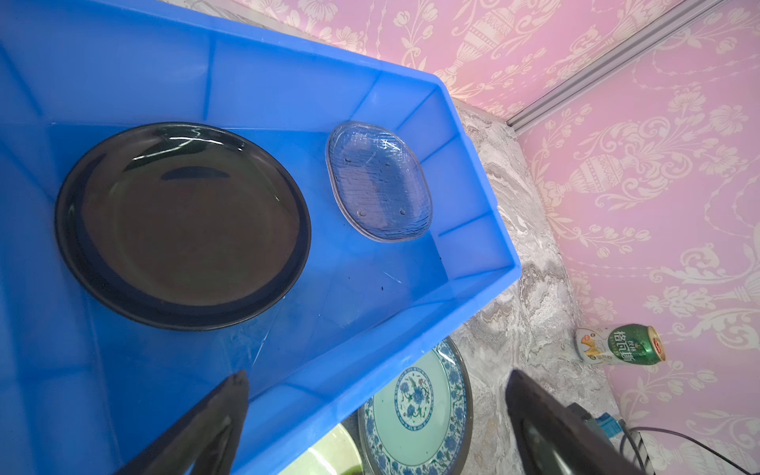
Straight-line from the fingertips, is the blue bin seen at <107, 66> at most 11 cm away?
no
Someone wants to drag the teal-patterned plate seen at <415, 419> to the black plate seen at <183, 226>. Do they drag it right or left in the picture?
left
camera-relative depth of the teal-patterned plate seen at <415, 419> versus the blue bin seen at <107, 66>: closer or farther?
farther
